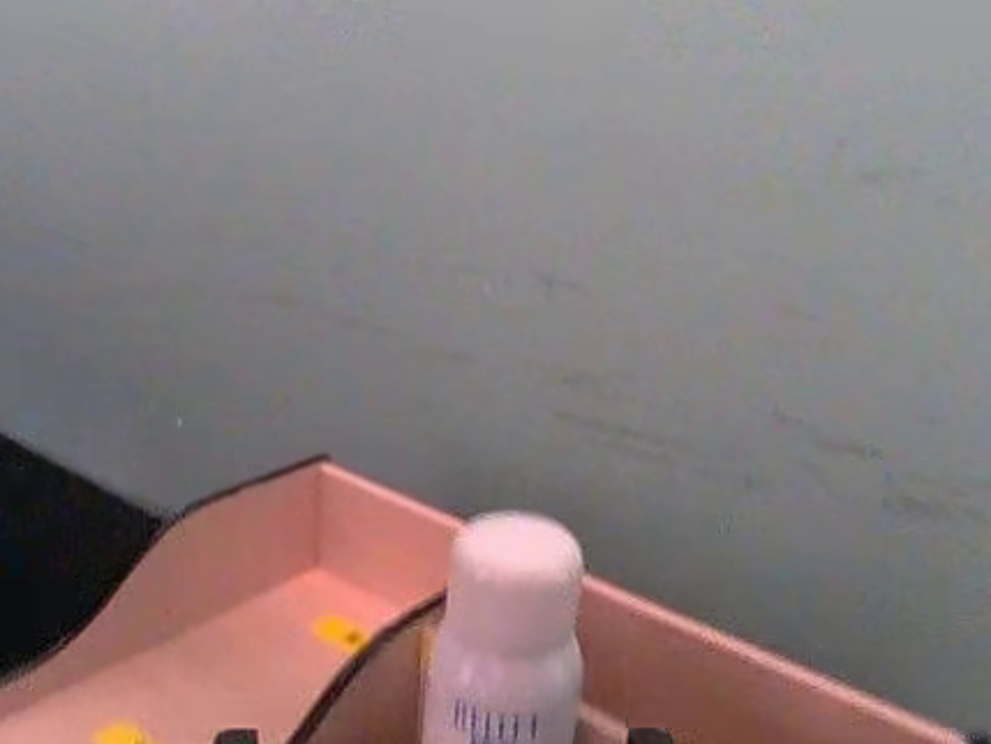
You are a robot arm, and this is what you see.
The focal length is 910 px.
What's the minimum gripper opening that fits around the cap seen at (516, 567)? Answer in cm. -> 3.3 cm.
